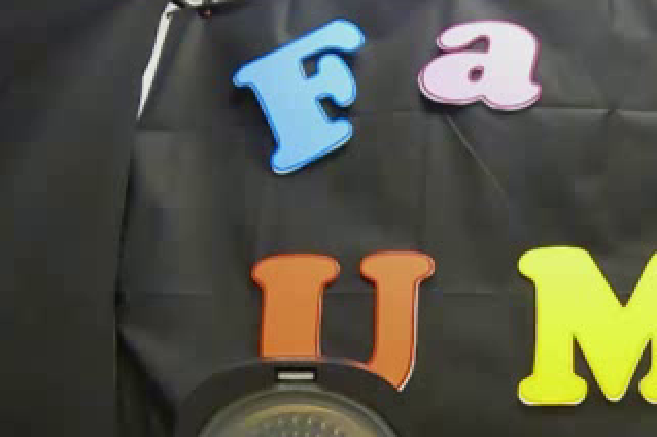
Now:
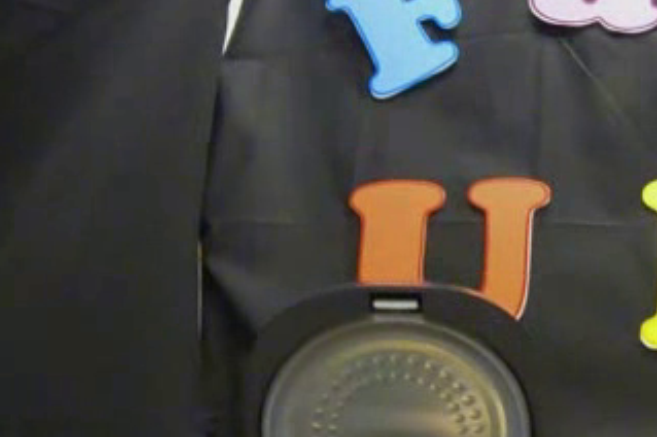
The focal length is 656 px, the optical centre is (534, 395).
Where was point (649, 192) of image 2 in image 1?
[525, 262]
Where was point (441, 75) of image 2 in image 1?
[337, 152]
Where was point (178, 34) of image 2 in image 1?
[97, 104]
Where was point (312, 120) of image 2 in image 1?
[218, 194]
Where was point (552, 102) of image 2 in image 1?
[437, 178]
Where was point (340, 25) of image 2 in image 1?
[246, 101]
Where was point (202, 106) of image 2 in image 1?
[118, 177]
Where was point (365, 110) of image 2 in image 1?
[267, 185]
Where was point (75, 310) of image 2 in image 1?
[5, 370]
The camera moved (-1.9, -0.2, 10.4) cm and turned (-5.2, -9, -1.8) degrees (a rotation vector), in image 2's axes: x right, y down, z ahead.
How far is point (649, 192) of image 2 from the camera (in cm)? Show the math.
Match in image 1: (525, 262)
Lens distortion: too large to triangulate
Estimated depth: about 94.9 cm
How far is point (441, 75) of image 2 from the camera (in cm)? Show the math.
Match in image 1: (337, 152)
Lens distortion: too large to triangulate
Estimated depth: about 97.2 cm
